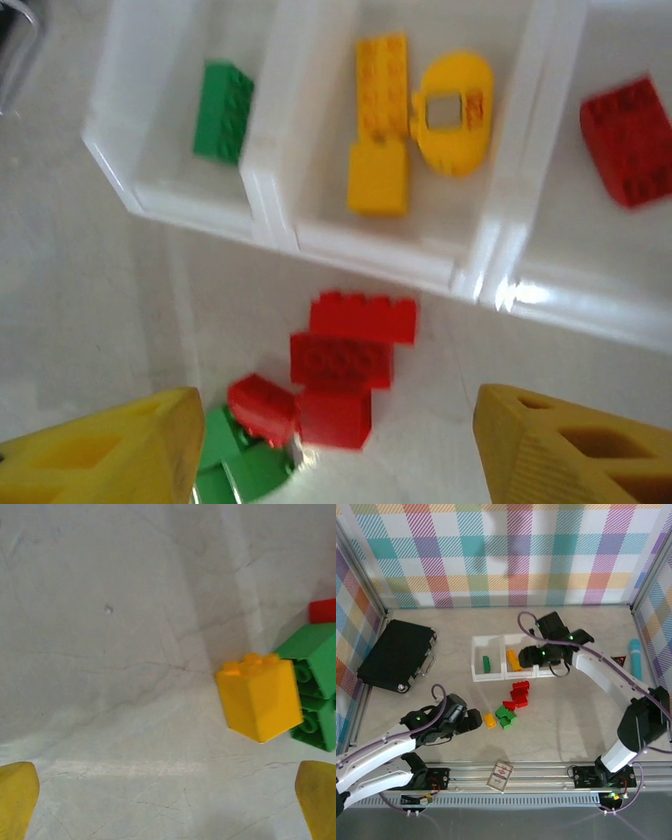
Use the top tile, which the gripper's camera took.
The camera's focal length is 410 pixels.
What's the remaining forward stroke to the green lego @ (223, 110), in cm? Number only.
21.5
What move in the plane normal to the approach direction makes the tool tip face the green lego @ (223, 110) head-on, in cm?
7.3 to the left; 3.7 up
Do we move right or left to line up with the red lego @ (627, 141)?
right
Along the gripper's own up/down axis, how far is the red lego @ (627, 141) from the gripper's pointing line, in cm?
3.1 up
